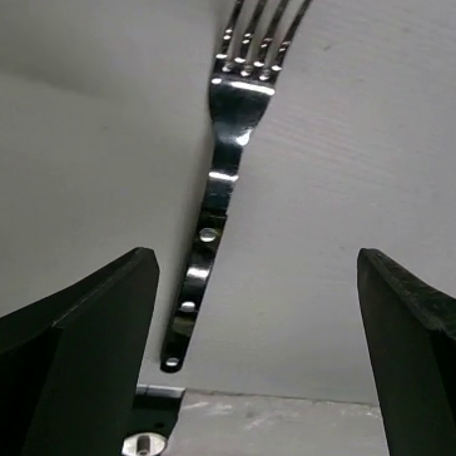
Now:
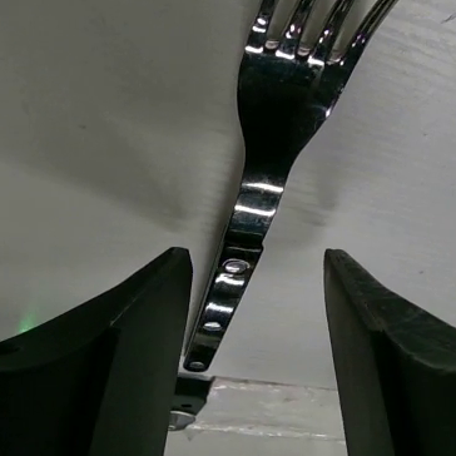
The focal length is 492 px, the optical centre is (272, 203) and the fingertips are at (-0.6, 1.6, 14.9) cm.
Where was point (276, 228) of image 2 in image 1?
[235, 200]
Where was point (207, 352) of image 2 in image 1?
[182, 342]
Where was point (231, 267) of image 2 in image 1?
[204, 237]
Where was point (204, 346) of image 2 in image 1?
[180, 334]
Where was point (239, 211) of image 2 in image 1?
[212, 178]
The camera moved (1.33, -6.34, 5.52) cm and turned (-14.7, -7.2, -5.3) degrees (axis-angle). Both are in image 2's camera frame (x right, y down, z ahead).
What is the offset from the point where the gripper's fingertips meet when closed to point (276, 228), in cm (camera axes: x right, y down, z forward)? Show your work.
In image 1: (235, 200)
Lens distortion: small
Corrected for the turn = (235, 200) rotated by (14.7, 7.2, 5.3) degrees = (303, 70)
Shift in y = 70 - 228 = -158 px
Pixels from centre = 70 - 203 = -133 px
Depth = (focal length * move down - pixels from centre * move ahead) / shift = (492 * (-6.34) - (-133) * 5.52) / (-158) = (-3119.28 - (-734.16)) / (-158) = -2385.12 / (-158) = 15.1 cm
Right of the camera = (x - centre x) * depth / focal length = (276 - 272) * 15.1 / 492 = 0.1 cm
Down from the camera = (y - centre y) * depth / focal length = (228 - 203) * 15.1 / 492 = 0.8 cm
From the fingertips = (right, down, depth) - fingertips = (0.1, 0.8, 15.1) - (-0.6, 1.6, 14.9) = (0.7, -0.8, 0.2) cm
Between the fingers? maybe
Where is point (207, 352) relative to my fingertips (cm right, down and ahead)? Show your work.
In image 1: (182, 342)
Lens distortion: small
Corrected for the turn = (182, 342) rotated by (14.7, 7.2, 5.3) degrees = (241, 206)
Shift in y = 206 - 352 = -146 px
Pixels from centre = 206 - 203 = 3 px
Depth = (focal length * move down - pixels from centre * move ahead) / shift = (492 * (-6.34) - 3 * 5.52) / (-146) = (-3119.28 - 16.56) / (-146) = -3135.84 / (-146) = 21.5 cm
Right of the camera = (x - centre x) * depth / focal length = (207 - 272) * 21.5 / 492 = -2.8 cm
Down from the camera = (y - centre y) * depth / focal length = (352 - 203) * 21.5 / 492 = 6.5 cm
From the fingertips = (right, down, depth) - fingertips = (-2.8, 6.5, 21.5) - (-0.6, 1.6, 14.9) = (-2.2, 4.9, 6.6) cm
Between the fingers? no
